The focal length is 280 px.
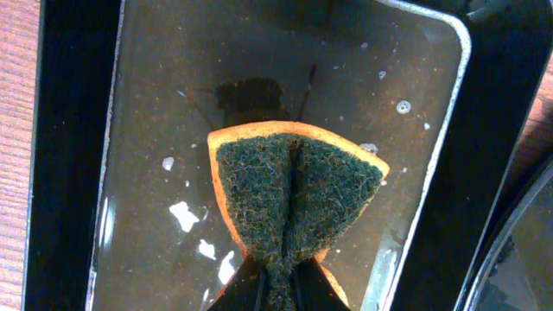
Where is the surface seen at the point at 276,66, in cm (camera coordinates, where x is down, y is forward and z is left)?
(-4.4, 13.8, 0.1)

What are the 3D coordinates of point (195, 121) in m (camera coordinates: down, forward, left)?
(-0.017, 0.139, 0.041)

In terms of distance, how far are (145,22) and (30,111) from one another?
0.07 metres

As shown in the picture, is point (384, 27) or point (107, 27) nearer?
point (107, 27)

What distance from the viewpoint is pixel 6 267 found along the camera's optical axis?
0.482 ft

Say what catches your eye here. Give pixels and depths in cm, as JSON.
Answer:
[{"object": "sponge", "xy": [294, 194], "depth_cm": 8.3}]

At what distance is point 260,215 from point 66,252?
104 millimetres

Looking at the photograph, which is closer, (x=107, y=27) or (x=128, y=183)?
(x=107, y=27)

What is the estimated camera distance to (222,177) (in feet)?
0.27

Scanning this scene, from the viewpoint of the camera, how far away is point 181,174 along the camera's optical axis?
0.14 metres

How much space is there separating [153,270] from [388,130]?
14.9 cm

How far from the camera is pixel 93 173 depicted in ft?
0.43

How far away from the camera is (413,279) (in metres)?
0.16

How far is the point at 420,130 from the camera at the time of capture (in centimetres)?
15.3

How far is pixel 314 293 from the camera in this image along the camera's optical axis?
6.0 centimetres

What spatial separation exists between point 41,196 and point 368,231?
0.15 m

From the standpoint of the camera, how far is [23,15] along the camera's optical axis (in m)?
0.12

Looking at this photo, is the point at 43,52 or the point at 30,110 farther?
the point at 30,110
